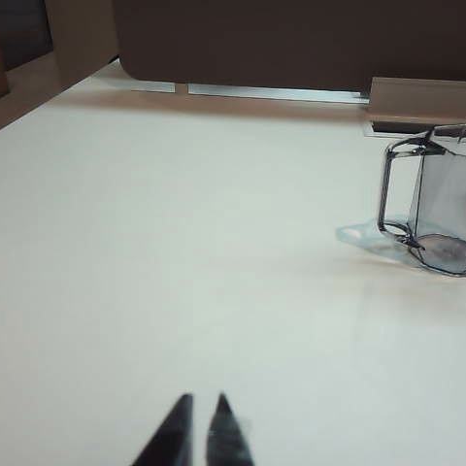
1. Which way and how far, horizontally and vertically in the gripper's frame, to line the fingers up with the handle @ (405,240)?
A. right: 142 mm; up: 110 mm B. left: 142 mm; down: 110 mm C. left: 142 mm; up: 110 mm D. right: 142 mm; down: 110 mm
D.
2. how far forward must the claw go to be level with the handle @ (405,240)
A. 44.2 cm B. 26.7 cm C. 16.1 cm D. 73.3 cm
B.
